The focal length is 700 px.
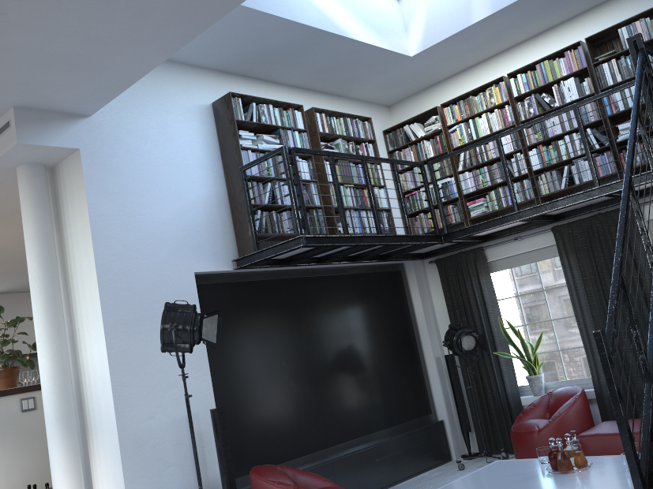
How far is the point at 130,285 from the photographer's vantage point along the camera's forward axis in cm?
578

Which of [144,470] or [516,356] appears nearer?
[144,470]

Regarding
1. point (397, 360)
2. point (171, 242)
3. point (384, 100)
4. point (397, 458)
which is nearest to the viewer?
point (171, 242)

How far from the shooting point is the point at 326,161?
25.5 ft

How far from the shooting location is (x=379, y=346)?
8120 mm

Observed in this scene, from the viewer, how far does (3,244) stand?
8.46 meters

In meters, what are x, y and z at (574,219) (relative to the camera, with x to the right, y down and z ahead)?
(2.68, -0.27, 7.69)

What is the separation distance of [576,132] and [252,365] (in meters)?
4.21

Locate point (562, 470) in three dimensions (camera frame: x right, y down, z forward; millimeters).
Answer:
(1842, 1766, 5615)

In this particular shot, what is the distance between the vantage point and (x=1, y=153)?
554cm

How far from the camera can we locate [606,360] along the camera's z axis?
10.9ft

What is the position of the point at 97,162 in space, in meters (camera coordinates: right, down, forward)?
(-1.94, -0.70, 5.83)

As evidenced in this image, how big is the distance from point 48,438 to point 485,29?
5832 millimetres

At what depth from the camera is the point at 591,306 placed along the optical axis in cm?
746

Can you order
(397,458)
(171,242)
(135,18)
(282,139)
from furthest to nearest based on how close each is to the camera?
(397,458)
(282,139)
(171,242)
(135,18)

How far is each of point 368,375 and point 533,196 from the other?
2.67 metres

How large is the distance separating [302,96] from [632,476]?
227 inches

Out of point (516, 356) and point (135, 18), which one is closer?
point (135, 18)

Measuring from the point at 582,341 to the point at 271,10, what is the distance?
4.72 m

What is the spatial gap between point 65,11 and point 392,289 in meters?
5.35

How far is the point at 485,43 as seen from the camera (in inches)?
310

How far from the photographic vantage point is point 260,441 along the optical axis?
6.53 m

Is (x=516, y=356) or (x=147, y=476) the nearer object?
(x=147, y=476)
